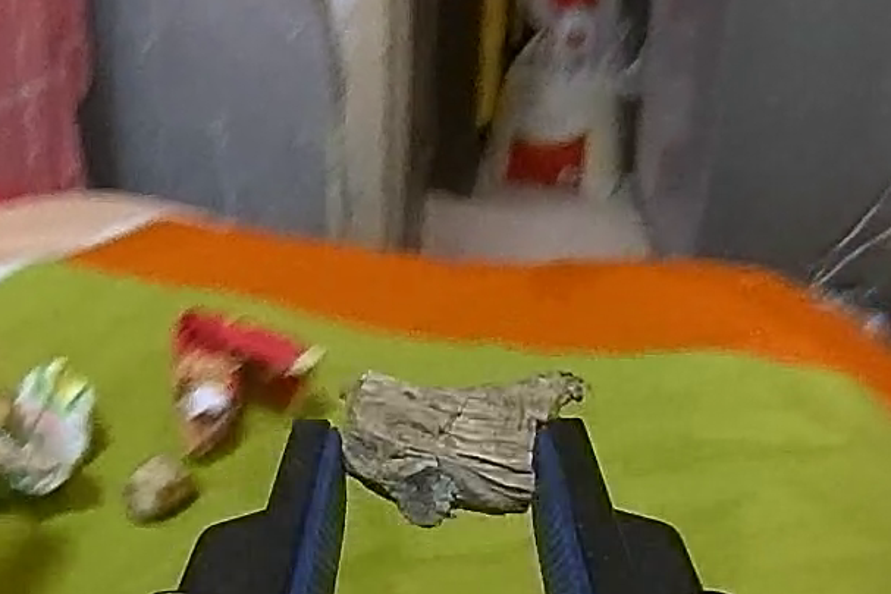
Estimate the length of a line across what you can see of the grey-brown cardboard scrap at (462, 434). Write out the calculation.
True size ≈ 1.8 cm
Endpoints: (462, 514), (463, 388)
Apparent size = √((463 − 462)² + (514 − 388)²) = 126 px
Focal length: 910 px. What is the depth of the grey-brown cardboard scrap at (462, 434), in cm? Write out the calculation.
Distance = focal length × true size ÷ apparent size = 910 × 1.8 ÷ 126 = 13.0 cm
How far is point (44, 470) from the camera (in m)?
0.23
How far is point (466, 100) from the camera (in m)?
1.58
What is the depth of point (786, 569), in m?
0.20
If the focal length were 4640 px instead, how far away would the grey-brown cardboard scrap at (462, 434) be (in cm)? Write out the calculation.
Distance = focal length × true size ÷ apparent size = 4640 × 1.8 ÷ 126 = 66.3 cm
